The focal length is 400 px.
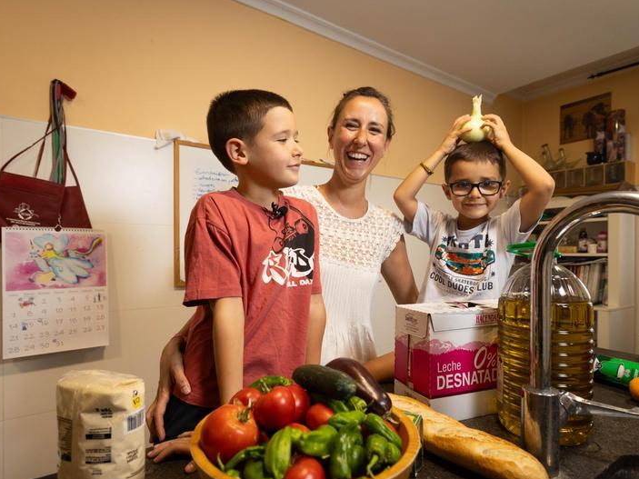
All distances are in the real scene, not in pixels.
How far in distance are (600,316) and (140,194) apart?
10.3ft

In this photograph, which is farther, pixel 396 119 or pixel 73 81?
pixel 396 119

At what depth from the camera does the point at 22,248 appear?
5.12 feet

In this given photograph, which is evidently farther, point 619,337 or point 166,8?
point 619,337

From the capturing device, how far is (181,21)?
204 cm

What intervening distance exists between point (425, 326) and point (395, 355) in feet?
0.47

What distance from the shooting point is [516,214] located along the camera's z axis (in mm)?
1157

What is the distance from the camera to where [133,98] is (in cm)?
189

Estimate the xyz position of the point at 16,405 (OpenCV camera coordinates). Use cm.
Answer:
(-119, 65, 159)

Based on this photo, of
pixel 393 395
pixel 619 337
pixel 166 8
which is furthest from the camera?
pixel 619 337

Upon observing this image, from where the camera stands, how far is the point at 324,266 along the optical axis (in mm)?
1159

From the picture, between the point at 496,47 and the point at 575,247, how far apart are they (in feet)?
5.54

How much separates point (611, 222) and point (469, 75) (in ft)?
5.13

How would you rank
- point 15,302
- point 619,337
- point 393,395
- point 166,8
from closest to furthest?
1. point 393,395
2. point 15,302
3. point 166,8
4. point 619,337

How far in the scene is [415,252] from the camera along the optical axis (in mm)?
3124

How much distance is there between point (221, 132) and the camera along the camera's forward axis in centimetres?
95

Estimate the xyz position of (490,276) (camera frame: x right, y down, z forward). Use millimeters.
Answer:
(494, 108, 1164)

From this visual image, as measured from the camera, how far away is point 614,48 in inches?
111

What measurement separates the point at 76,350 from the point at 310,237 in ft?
4.41

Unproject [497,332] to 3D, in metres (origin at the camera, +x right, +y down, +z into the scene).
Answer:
(0.34, 0.18, 0.76)

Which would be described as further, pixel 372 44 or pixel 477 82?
pixel 477 82

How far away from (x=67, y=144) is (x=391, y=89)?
7.17 feet

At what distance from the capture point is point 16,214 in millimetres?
1555
